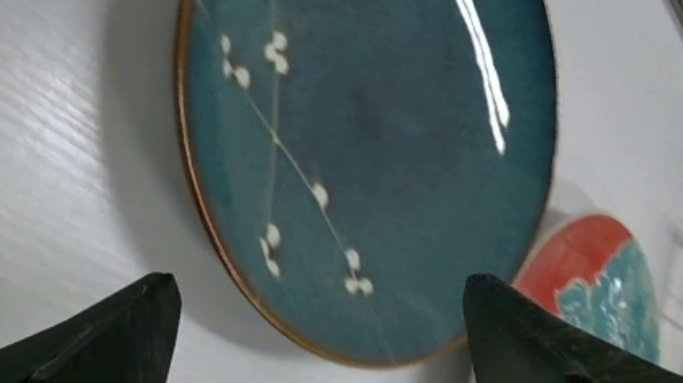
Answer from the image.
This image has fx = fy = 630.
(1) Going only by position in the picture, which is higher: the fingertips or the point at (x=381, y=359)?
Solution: the fingertips
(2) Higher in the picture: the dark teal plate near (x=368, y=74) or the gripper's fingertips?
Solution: the dark teal plate near (x=368, y=74)
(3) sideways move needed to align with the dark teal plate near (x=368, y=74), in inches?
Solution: right: 0.7
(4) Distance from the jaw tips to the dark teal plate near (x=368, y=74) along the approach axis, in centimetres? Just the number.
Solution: 12.8
